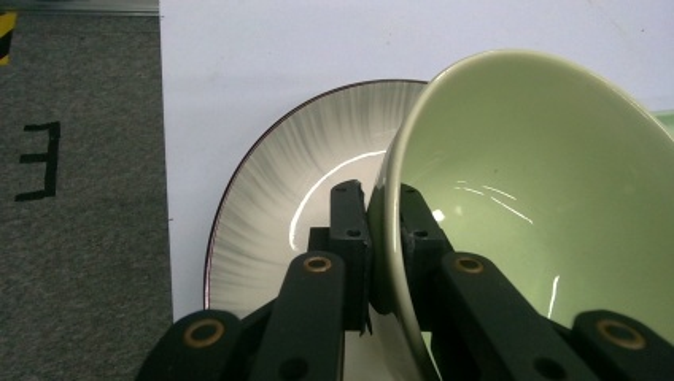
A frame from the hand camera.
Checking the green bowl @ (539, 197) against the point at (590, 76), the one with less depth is the point at (590, 76).
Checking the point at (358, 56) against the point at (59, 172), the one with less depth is the point at (358, 56).
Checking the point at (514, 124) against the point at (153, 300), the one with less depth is the point at (514, 124).
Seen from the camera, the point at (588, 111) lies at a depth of 4.0 inches.
